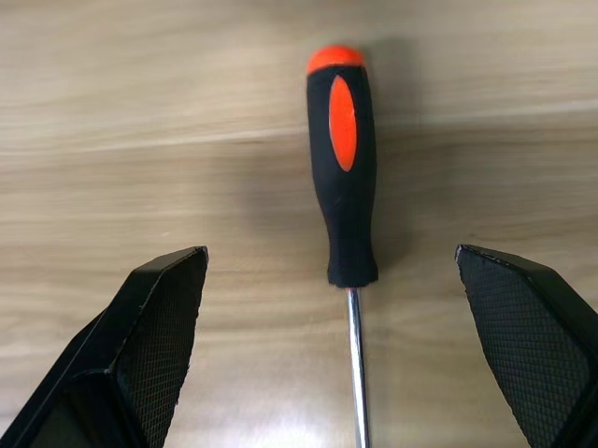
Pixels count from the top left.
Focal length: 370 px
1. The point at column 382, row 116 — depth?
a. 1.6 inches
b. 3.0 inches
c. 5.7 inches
c
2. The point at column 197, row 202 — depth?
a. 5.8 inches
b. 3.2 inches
a
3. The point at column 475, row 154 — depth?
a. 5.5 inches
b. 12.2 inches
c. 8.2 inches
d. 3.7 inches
a
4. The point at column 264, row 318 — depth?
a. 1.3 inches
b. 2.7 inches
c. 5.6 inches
c
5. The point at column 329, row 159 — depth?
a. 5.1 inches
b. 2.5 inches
a
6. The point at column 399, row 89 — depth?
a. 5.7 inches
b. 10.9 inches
a
